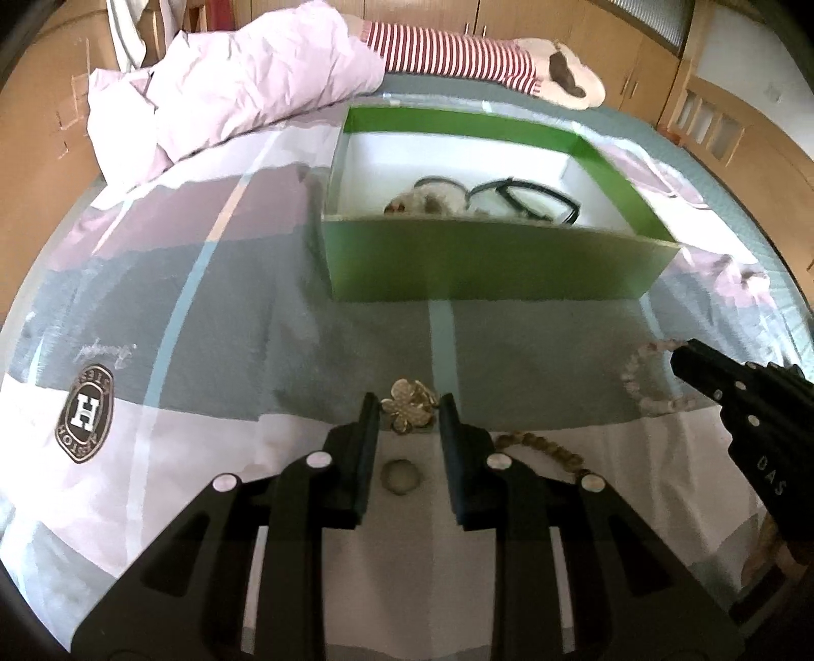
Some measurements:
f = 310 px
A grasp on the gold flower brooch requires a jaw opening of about 2 centimeters.
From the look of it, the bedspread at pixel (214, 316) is 19 centimeters from the camera.
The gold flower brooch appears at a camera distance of 12 centimeters.
